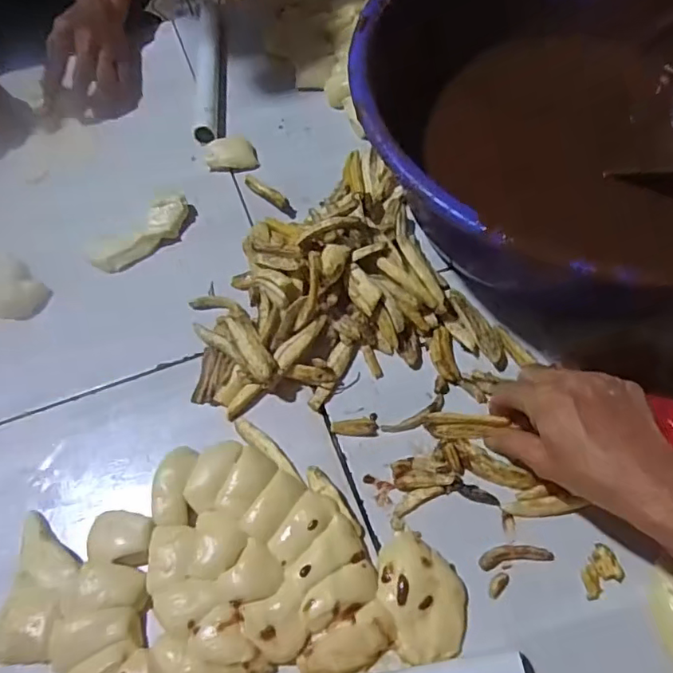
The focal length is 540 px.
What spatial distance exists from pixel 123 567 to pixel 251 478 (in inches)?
4.23

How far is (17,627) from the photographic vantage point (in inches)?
14.49

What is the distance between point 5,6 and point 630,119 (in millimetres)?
772

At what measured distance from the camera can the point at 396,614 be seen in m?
0.36

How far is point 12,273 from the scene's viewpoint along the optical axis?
519 millimetres

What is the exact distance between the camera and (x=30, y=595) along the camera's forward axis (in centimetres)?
37.9

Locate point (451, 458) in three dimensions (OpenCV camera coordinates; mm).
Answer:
(89, 94, 416)

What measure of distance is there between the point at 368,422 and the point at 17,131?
52.5 centimetres

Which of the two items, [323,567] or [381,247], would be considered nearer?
[323,567]

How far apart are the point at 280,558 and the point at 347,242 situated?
260mm

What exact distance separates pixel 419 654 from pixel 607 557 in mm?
149

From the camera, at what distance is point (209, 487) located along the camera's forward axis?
40.9 centimetres

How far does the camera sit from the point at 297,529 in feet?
1.27

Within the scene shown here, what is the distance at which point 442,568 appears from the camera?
1.247 feet

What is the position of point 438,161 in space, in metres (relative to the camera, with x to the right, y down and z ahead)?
(0.097, -0.166, 0.514)

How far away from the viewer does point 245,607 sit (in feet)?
1.19

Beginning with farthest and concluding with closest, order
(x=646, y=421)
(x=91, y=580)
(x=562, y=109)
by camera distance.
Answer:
(x=562, y=109) → (x=91, y=580) → (x=646, y=421)

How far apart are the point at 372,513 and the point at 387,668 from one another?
10.1cm

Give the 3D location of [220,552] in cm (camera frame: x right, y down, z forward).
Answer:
(-8.2, 15.3, 38.4)

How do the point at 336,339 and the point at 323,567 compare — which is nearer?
the point at 323,567

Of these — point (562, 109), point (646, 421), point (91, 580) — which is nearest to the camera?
point (646, 421)

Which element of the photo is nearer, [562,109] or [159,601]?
[159,601]

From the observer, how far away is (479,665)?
0.35 m
